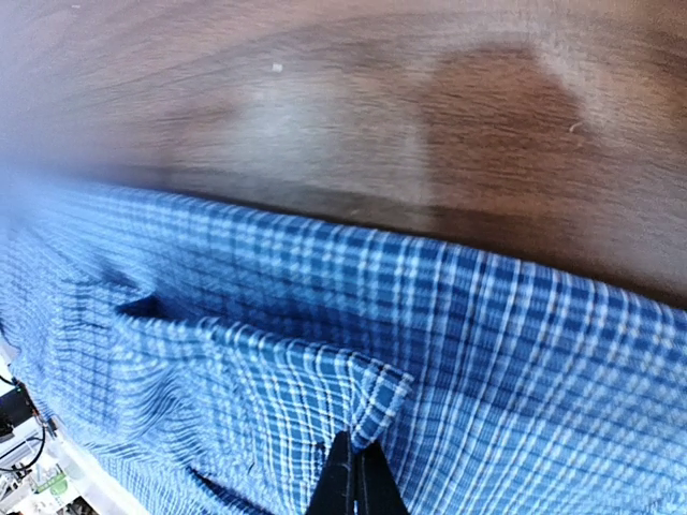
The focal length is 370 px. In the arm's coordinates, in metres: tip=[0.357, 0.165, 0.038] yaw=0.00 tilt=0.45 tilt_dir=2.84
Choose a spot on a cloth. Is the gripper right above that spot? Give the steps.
Cloth: pixel (376, 397)
Spot straight below the gripper: (383, 403)
Offset right in the image ≈ 0.002 m
Offset up in the image ≈ 0.013 m
Image right, in the arm's axes = (cos(yaw), sin(yaw)) = (cos(0.00), sin(0.00)) = (1.000, 0.000)
Image up, in the arm's axes = (-sin(yaw), cos(yaw)) = (0.000, 1.000)
Move = offset right × image right + offset up × image up = 0.002 × (1.000, 0.000) + 0.013 × (0.000, 1.000) = (0.002, 0.013) m
New position = tip + move = (0.357, 0.165) + (0.002, 0.013) = (0.359, 0.178) m
Length of the move = √(0.002² + 0.013²) = 0.013 m
Lined up (within 0.02 m)? 0.013 < 0.02, so yes
